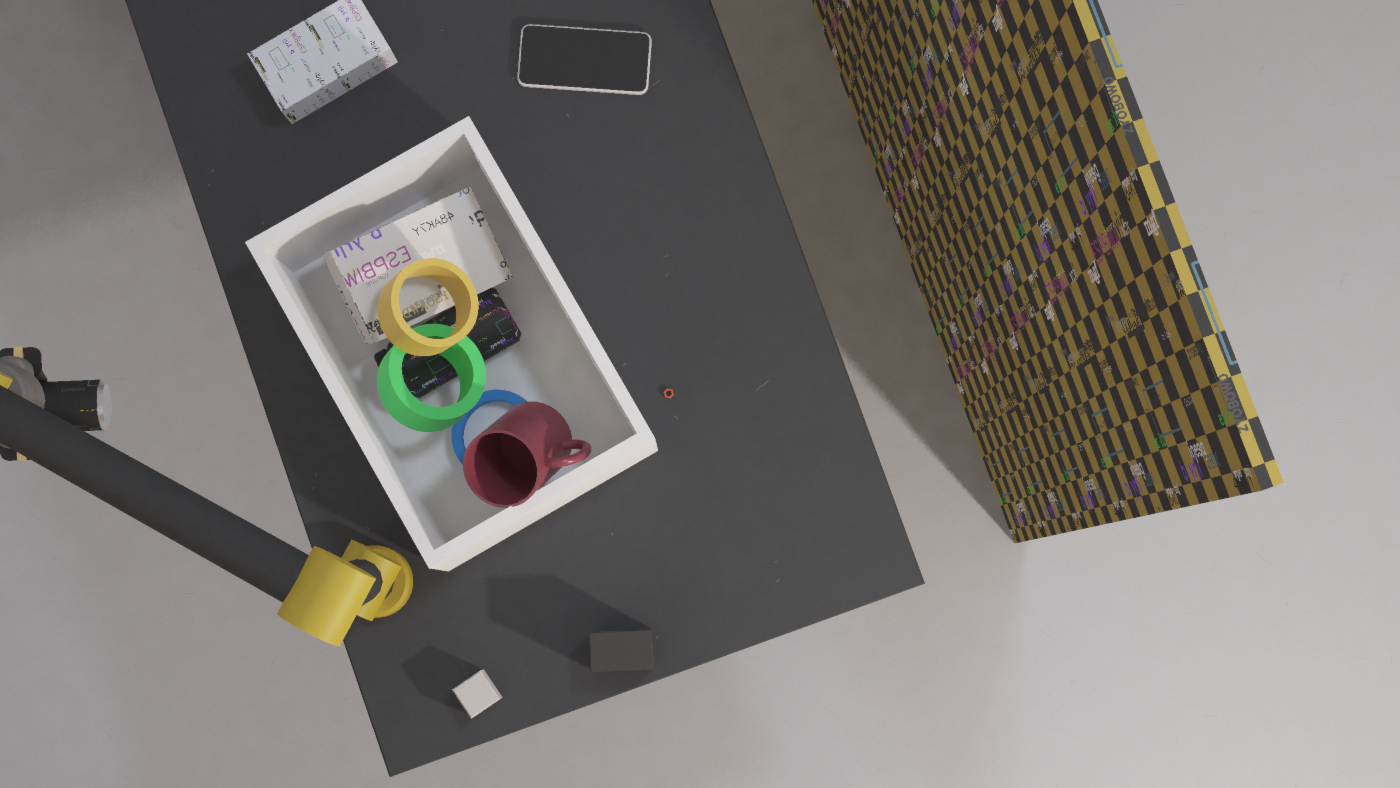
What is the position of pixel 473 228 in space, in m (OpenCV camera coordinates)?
(-0.237, -0.173, 2.265)

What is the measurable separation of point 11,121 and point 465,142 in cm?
131.3

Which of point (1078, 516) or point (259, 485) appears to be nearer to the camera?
point (1078, 516)

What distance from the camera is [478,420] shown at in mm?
2338

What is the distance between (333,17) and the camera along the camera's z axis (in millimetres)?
2322

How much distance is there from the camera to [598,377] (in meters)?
2.342

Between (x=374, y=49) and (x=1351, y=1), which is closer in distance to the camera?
(x=374, y=49)

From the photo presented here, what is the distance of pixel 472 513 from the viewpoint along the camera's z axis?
2.328 metres

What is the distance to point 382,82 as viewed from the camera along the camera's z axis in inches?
93.62

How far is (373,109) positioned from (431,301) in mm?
261

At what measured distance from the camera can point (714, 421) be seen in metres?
2.341

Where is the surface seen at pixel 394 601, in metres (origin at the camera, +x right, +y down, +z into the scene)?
(-0.323, 0.219, 2.286)

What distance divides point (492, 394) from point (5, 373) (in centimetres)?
51.3

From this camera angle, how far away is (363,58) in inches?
91.23

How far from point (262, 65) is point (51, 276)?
1.070 m

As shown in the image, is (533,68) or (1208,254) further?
(1208,254)

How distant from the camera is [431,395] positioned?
2.340 metres
